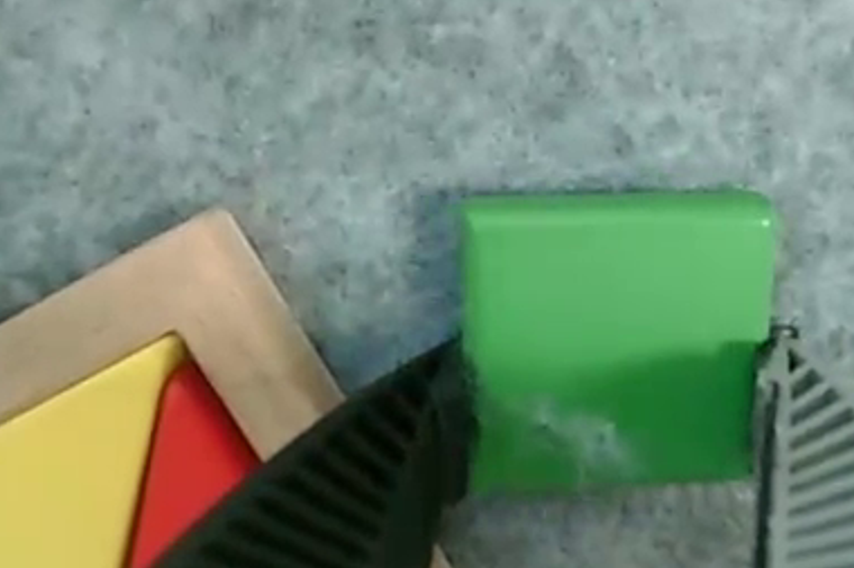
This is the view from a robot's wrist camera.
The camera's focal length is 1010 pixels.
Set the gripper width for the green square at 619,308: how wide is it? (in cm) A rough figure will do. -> Looks like 3 centimetres.
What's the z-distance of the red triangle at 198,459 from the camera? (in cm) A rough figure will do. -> The red triangle at 198,459 sits about 12 centimetres away.
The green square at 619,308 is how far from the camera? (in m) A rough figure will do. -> Estimated at 0.11 metres.
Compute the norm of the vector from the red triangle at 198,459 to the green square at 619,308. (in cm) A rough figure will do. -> Looks like 5 centimetres.
